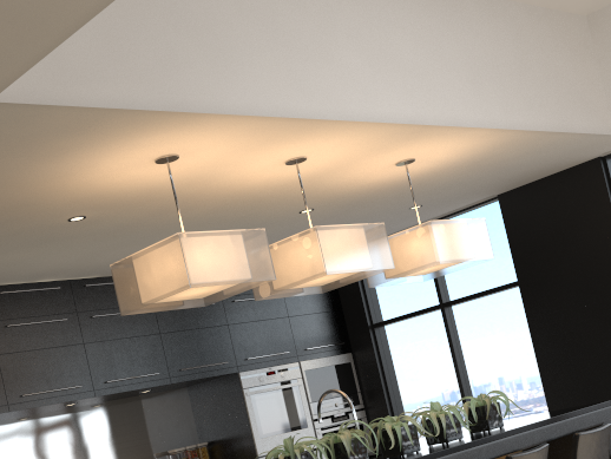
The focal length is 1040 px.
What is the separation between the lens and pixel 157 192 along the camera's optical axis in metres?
5.71

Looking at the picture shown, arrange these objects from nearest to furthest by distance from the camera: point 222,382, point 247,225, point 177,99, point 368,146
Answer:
point 177,99
point 368,146
point 247,225
point 222,382

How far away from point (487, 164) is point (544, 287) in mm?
1462

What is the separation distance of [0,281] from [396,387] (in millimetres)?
3818

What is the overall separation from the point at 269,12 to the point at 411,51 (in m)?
1.04

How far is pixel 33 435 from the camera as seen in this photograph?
25.2 feet

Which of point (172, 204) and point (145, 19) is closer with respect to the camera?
point (145, 19)

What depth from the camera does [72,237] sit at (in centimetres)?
627

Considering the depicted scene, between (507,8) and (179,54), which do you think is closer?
(179,54)

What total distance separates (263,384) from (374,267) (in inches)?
130

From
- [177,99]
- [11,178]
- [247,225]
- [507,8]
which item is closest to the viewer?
[177,99]

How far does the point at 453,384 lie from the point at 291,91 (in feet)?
14.8

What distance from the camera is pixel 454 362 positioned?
8779 mm

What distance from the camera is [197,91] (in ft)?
15.0

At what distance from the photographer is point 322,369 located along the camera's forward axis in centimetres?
914

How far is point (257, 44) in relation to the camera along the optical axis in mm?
4941

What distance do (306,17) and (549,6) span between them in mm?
2352

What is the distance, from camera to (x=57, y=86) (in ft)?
13.3

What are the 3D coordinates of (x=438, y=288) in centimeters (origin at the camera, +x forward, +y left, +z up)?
(889, -111, -50)

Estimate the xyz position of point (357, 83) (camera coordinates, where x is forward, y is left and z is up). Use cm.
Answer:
(540, -26, 72)

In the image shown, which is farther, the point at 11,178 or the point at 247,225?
the point at 247,225

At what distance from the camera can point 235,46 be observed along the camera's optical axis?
15.8 feet

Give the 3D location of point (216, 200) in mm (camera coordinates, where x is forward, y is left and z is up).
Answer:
(6225, 527, 171)
